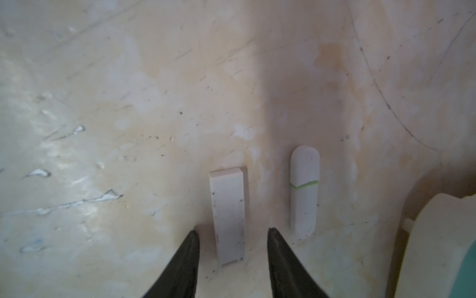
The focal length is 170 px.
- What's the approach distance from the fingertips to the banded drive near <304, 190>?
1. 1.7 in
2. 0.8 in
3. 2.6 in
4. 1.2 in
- 2. 0.8 in
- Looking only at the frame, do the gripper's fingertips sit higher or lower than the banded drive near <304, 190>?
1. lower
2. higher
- 1. lower
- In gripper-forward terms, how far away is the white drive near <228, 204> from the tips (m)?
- 0.006 m
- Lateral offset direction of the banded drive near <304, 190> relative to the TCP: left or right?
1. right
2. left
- 1. right
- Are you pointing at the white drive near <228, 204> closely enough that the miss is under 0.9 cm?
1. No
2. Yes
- 1. No
